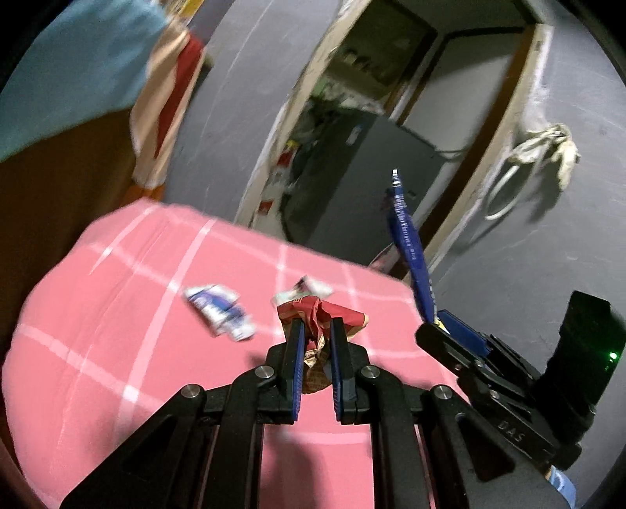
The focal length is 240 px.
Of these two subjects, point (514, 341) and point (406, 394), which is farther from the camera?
point (514, 341)

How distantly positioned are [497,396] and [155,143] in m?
0.502

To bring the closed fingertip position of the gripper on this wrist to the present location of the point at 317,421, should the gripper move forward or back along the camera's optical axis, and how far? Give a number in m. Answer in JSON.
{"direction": "forward", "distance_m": 0.027}

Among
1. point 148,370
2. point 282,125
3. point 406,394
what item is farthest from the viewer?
point 282,125

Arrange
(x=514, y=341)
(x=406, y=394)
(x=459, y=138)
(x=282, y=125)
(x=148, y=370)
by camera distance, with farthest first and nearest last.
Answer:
(x=459, y=138) → (x=514, y=341) → (x=282, y=125) → (x=148, y=370) → (x=406, y=394)

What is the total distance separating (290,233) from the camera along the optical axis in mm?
1405

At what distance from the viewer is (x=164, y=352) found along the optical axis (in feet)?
0.453

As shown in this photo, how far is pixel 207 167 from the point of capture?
0.527 meters

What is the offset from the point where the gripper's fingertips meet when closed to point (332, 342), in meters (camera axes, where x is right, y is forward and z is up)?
(0.008, -0.029, 0.000)

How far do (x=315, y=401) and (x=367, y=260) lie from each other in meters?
1.194

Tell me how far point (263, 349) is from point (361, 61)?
6.705 ft

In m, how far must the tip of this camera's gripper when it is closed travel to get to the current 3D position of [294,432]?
0.088

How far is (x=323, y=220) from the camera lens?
1105 millimetres

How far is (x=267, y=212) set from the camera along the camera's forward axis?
1.573 meters

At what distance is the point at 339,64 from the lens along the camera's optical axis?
134.4cm

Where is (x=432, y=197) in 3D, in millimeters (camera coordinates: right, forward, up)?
(623, 1122, 347)

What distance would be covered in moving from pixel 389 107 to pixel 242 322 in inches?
77.84

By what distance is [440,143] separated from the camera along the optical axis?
113.3cm

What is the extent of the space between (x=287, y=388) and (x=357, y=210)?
43.24 inches

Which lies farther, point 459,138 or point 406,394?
point 459,138

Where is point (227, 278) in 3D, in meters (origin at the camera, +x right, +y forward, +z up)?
(-0.089, 0.235, -0.015)

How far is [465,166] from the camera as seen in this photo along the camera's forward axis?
30.64 inches

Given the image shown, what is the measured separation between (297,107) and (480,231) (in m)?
0.832

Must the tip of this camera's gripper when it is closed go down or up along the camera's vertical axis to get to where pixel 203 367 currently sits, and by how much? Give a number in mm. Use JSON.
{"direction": "down", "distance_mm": 41}

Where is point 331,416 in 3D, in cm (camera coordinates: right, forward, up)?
(1.4, 16.6, -12.3)

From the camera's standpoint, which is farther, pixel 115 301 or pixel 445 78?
pixel 445 78

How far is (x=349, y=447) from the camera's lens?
145 millimetres
